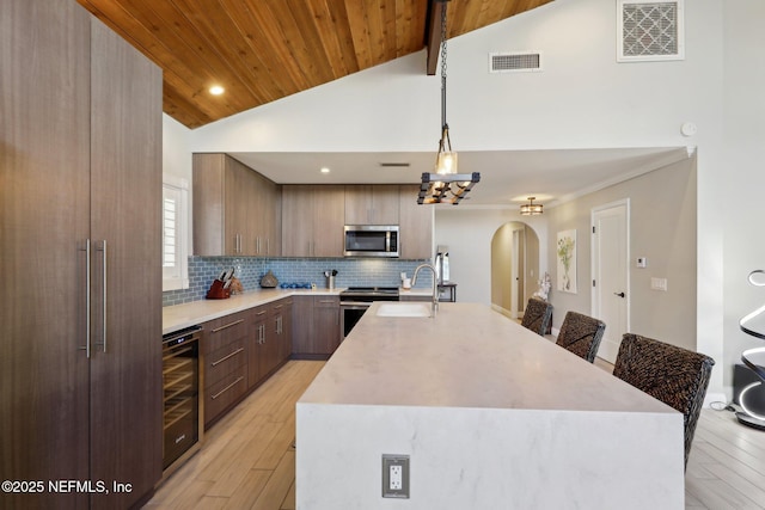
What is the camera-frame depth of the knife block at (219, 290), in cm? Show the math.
Opposite edges: (207, 291), (230, 291)
True span across the line of sight ≈ 23.5 cm
Span in pixels = 230 − 207 = 23 px
Focal length ≈ 360 px
Distance from the camera = focal length × true span ÷ span in pixels = 360 × 23.5 ÷ 23 = 367.8 cm
